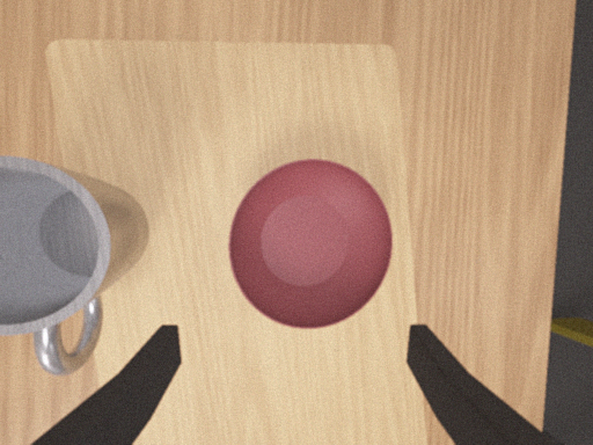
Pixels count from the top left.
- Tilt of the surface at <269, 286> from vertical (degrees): 51°
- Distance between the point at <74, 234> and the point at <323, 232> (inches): 6.5 inches
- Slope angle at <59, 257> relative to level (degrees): 1°
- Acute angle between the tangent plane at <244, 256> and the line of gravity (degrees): 46°
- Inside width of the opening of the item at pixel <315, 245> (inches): 4.4 inches
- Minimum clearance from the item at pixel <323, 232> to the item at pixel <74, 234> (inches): 2.0 inches
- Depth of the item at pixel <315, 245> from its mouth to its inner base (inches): 1.0 inches
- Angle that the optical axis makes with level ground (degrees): 77°
